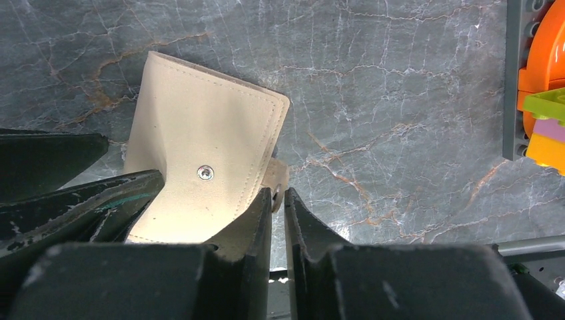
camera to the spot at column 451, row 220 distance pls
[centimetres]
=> Depth: 26.3 centimetres.
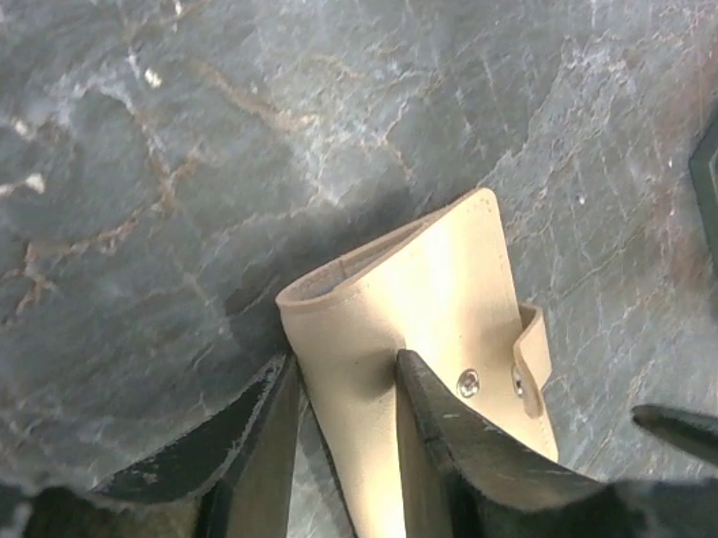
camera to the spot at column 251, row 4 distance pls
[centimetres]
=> Depth: 13.3 centimetres.
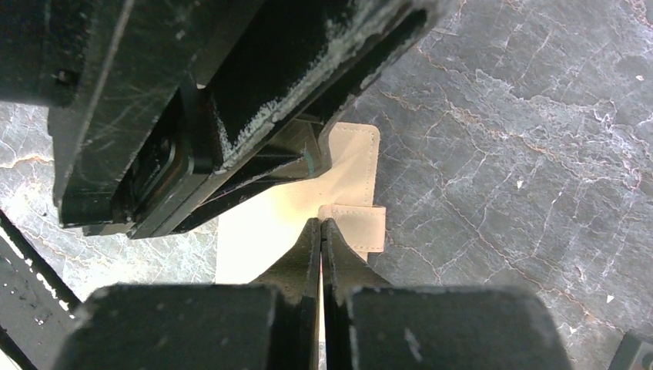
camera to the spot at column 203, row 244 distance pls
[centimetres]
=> Depth: 18.3 centimetres.
